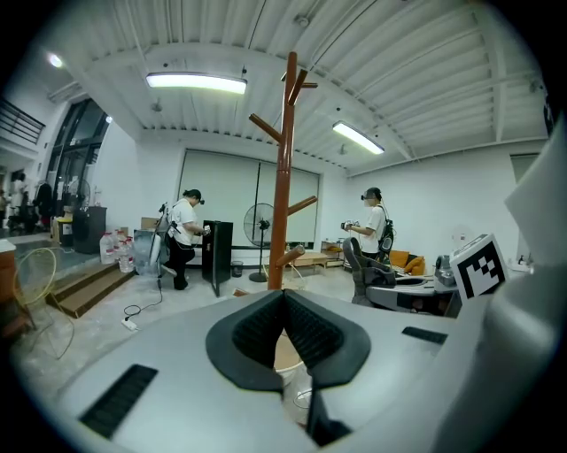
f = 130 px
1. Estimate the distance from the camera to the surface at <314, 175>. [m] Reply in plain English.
About 4.71 m from the camera.
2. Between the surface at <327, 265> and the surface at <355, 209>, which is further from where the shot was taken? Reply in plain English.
The surface at <355, 209> sits farther back.
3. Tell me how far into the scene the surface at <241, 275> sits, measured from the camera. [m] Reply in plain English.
That's 3.16 m.
